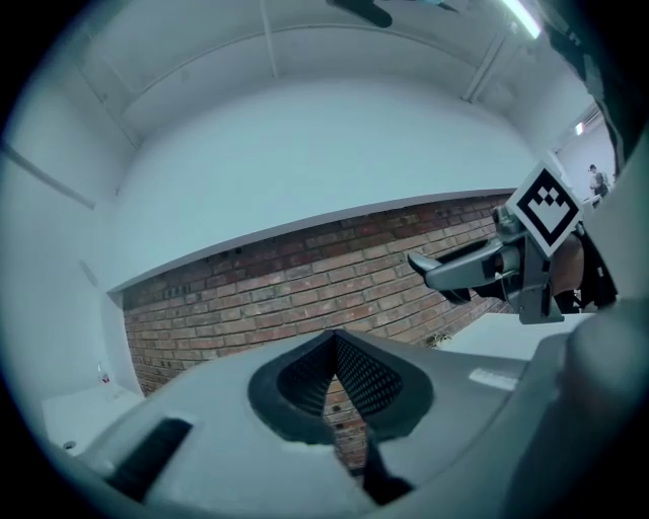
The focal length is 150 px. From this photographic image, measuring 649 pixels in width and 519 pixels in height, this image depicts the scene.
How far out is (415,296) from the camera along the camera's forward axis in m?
0.633

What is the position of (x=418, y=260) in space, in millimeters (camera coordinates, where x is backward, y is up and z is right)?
(-180, -3, 116)

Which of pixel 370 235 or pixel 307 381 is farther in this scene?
pixel 370 235

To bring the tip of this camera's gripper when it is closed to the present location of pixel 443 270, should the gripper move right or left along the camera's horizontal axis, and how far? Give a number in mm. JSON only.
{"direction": "right", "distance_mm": 120}

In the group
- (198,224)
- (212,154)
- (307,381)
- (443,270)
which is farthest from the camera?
(212,154)

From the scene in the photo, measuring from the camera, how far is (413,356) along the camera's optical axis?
66 mm

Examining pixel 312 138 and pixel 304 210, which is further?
pixel 312 138

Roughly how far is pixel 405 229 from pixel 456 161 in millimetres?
576

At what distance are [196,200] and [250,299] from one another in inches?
21.67

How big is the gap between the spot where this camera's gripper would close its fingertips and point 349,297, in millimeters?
542

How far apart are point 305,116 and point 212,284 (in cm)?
105.0

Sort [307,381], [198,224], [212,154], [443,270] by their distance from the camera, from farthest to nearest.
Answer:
[212,154] → [198,224] → [443,270] → [307,381]

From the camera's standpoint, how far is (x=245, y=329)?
59.5cm

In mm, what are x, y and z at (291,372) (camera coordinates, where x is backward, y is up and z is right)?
(-64, -57, -18)

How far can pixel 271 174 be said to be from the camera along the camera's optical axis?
599 mm

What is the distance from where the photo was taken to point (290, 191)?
58.2 cm

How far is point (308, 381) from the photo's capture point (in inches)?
2.98

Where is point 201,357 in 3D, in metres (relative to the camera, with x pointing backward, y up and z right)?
(-0.552, -0.498, -0.634)

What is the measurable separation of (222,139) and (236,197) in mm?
508

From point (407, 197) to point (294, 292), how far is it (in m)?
0.632

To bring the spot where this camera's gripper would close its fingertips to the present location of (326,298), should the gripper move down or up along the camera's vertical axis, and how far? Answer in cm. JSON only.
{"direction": "down", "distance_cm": 11.9}

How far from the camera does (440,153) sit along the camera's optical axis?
65.9 cm

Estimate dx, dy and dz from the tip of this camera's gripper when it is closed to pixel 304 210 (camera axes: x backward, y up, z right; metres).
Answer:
(-0.455, 0.235, -0.097)

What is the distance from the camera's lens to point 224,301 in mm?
621

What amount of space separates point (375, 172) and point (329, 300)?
593mm

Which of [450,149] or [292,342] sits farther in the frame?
[450,149]

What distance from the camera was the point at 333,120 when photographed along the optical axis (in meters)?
0.686
